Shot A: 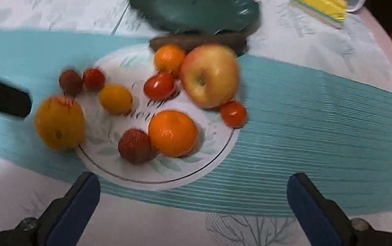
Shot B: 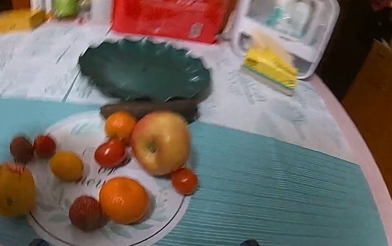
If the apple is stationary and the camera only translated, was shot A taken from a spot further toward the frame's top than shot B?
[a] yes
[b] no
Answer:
[b]
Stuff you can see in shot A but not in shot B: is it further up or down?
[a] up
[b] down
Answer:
[b]
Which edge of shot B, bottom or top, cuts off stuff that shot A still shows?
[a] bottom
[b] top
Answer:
[a]
